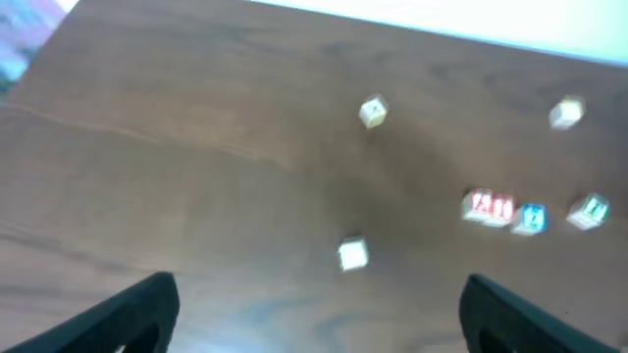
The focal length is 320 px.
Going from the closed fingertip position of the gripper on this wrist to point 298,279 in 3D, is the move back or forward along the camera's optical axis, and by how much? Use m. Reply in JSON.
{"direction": "forward", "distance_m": 0.332}

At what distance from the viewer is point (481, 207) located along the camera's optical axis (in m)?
0.445

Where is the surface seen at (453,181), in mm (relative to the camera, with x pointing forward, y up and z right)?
(492, -8, 213)

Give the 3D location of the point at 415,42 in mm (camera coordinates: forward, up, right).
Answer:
(607, 257, 190)

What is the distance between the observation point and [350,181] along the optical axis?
0.487 m

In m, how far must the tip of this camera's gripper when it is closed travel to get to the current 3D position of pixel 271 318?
0.350

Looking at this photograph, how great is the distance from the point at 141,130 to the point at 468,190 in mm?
524

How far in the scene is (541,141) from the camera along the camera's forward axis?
0.527 m

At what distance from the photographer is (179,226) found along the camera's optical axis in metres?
0.451

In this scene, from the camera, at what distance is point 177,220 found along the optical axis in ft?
1.490

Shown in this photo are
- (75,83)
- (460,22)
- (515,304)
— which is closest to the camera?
(515,304)

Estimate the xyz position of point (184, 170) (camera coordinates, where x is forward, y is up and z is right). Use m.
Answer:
(0.486, 0.010, -0.201)

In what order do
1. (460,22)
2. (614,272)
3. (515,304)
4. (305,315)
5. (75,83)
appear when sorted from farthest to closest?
(460,22) → (75,83) → (614,272) → (305,315) → (515,304)

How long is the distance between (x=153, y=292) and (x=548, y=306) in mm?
512

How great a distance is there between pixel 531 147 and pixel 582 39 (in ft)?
0.871

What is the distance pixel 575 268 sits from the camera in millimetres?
445

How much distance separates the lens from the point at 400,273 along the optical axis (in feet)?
1.429

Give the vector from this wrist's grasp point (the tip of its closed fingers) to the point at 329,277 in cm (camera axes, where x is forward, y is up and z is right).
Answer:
(33.4, -10.3, 1.8)

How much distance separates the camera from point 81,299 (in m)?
0.407

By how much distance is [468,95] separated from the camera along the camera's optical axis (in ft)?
1.838

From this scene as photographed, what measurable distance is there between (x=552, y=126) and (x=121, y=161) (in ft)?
2.332

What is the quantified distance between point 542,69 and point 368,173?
0.406m

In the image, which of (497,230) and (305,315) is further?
(497,230)

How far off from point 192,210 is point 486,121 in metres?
0.496

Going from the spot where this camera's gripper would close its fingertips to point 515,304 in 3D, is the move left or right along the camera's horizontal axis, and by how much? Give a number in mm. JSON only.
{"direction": "right", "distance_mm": 47}

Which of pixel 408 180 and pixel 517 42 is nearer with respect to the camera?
pixel 408 180

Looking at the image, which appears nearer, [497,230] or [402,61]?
[497,230]
